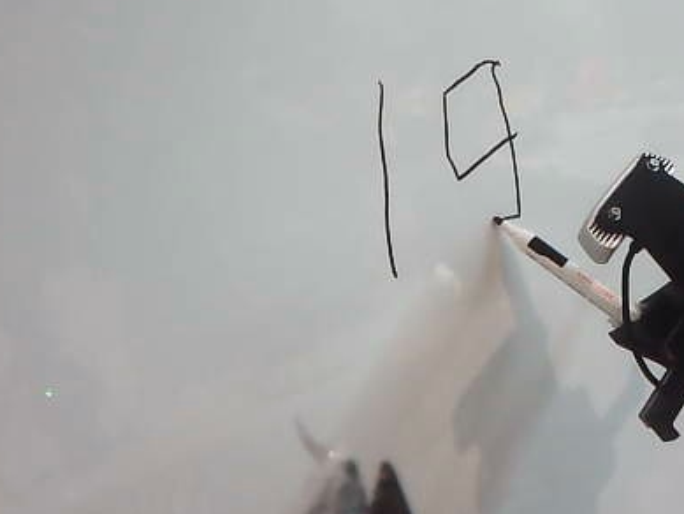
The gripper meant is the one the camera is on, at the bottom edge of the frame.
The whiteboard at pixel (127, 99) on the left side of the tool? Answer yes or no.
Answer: Yes.
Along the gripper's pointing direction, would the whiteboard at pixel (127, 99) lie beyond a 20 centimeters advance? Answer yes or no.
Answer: Yes.
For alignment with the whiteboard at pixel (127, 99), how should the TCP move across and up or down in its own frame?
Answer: 16.6 centimeters left, then 10.0 centimeters down.
